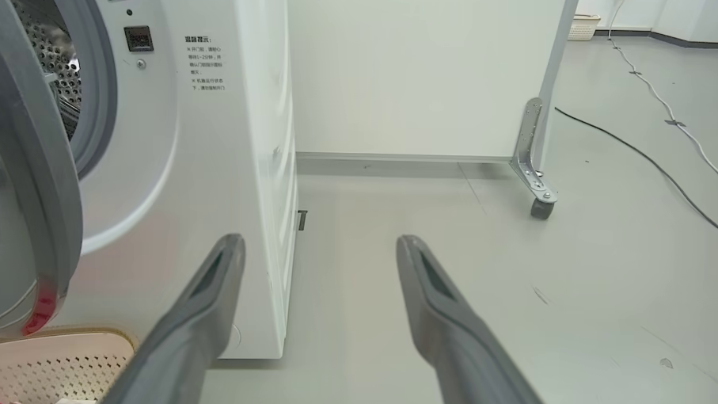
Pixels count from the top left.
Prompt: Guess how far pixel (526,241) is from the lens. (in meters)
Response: 0.872 m

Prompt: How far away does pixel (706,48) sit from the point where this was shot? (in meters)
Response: 2.469 m

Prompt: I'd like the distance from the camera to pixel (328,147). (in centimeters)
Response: 100.4 cm

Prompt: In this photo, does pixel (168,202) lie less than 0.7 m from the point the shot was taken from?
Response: Yes

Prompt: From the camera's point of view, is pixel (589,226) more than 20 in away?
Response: Yes

